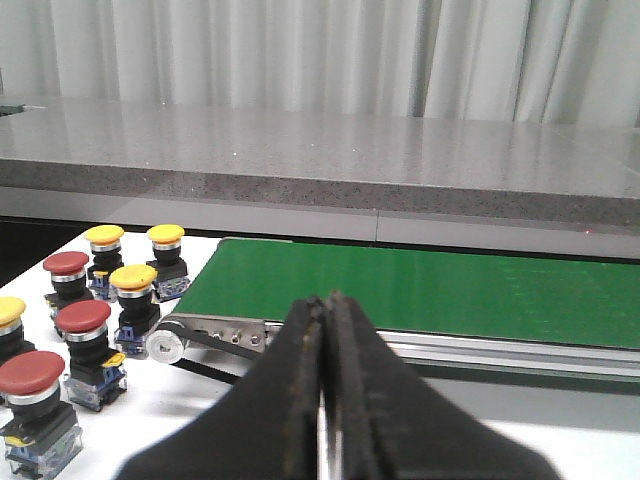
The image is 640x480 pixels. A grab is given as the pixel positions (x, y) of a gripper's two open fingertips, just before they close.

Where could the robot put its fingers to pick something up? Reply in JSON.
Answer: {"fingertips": [[43, 359], [130, 338]]}

